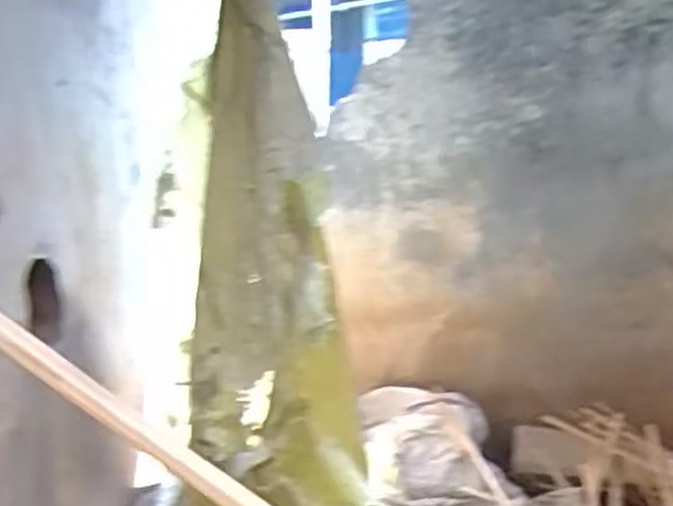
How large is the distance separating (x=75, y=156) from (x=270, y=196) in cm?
25.9

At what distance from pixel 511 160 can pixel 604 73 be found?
207mm

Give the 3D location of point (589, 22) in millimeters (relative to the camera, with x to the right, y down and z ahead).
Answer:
(421, -382, 1339)

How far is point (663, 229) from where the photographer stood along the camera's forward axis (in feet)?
4.646

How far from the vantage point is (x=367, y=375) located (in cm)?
162.6

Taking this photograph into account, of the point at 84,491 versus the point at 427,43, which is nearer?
the point at 84,491

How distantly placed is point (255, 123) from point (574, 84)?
81.3cm

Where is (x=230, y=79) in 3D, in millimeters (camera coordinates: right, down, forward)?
(-102, -167, 779)

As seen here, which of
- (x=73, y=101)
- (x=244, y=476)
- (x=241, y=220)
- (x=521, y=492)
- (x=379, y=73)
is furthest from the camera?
(x=379, y=73)

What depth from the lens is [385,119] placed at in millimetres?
1437

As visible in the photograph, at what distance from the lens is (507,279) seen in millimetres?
1511

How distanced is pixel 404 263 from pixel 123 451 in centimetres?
66.9

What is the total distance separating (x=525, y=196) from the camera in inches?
55.89

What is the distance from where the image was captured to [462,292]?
5.028 ft

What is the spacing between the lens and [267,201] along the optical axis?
71.2cm

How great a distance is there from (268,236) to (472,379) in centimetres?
100.5

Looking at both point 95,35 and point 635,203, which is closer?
point 95,35

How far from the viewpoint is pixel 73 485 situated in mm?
880

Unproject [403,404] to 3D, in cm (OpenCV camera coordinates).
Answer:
(12.4, 28.2, 149.7)

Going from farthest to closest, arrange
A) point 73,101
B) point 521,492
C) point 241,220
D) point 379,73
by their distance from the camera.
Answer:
point 379,73 → point 521,492 → point 73,101 → point 241,220

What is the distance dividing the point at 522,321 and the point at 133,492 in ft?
2.684

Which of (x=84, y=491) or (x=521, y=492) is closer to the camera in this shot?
(x=84, y=491)

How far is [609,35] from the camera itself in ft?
4.409
